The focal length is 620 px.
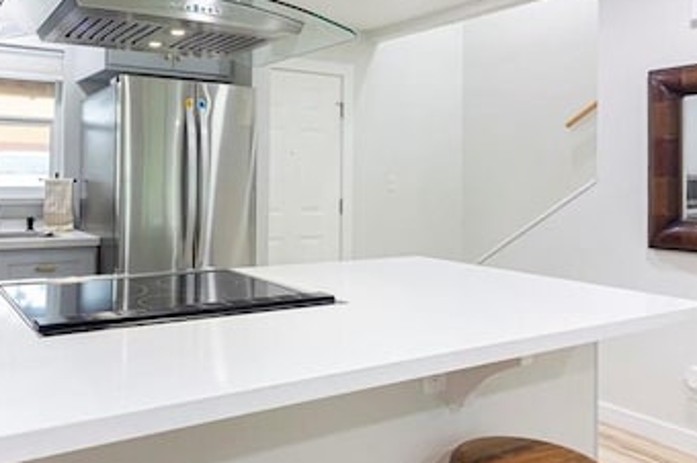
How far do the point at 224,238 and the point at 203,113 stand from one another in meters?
0.68

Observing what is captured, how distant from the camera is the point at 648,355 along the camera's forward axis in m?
3.45

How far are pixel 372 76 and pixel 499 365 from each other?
3734 mm

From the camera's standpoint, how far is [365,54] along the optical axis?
500 centimetres

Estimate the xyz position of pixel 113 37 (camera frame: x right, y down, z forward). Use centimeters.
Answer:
(-65, -54, 162)

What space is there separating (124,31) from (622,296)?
4.94 feet

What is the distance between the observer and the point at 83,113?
141 inches

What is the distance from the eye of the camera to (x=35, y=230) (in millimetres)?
3438

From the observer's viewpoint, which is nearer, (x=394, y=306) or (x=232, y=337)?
(x=232, y=337)

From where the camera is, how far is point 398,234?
5255 millimetres

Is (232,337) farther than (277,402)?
Yes

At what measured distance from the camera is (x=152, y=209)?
3.07m

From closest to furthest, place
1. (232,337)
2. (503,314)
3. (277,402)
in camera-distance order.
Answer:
1. (277,402)
2. (232,337)
3. (503,314)

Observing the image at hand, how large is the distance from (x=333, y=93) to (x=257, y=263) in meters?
1.78

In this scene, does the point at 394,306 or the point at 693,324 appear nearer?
the point at 394,306

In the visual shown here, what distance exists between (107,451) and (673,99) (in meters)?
3.09

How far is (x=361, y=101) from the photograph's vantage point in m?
5.01

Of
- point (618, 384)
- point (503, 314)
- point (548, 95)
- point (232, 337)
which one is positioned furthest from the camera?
point (548, 95)

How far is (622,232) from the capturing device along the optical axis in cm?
352

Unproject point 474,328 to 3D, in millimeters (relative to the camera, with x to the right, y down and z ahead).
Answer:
(250, 198, 1363)

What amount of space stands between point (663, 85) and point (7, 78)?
3.60 m

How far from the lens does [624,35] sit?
11.3 ft

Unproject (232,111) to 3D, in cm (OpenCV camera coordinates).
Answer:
(-64, -65, 328)
